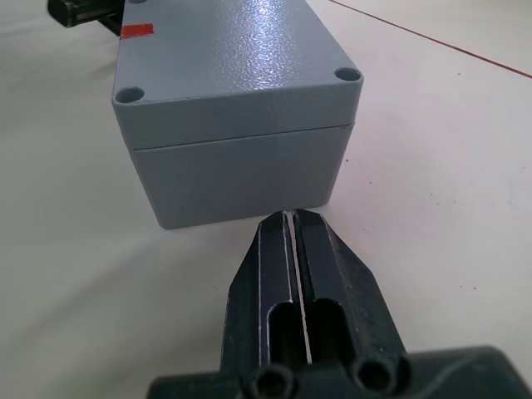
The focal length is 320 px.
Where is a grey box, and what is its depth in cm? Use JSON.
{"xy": [235, 99], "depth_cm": 8.3}
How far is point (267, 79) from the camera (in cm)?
8.5
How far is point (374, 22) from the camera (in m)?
0.237
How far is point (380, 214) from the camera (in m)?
0.123
